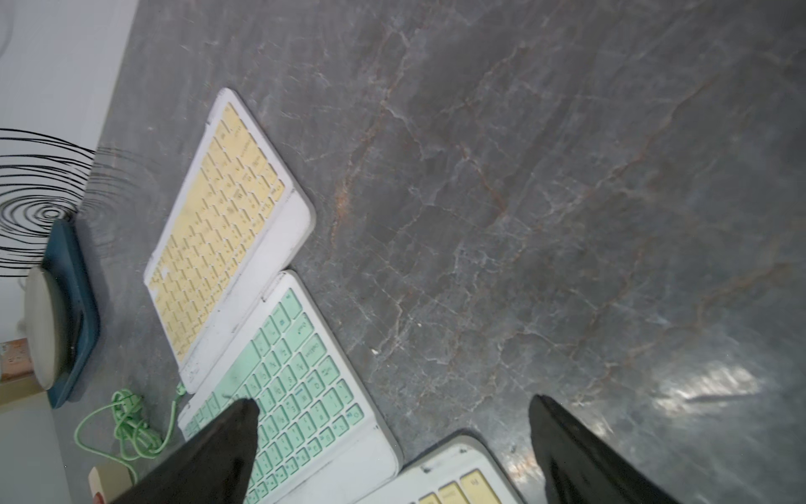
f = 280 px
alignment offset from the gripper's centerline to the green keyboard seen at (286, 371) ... Left 8.4 cm / down 8.5 cm.
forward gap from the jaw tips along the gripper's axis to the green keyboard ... 9.1 cm.
